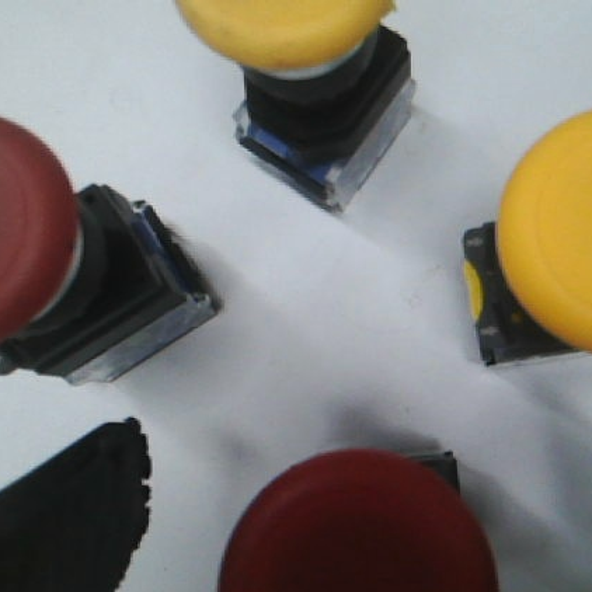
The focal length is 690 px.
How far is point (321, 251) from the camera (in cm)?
17.8
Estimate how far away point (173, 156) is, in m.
0.185
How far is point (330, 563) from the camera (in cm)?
9.4
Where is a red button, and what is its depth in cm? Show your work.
Location: (359, 568)
Endpoints: (223, 561), (493, 561)
Size in the image = 493 - 223 = 270 px
Physical size ≈ 3.7 cm
Distance from the camera = focal length · physical size / size in the image = 690 · 3.7 / 270 = 9.5 cm
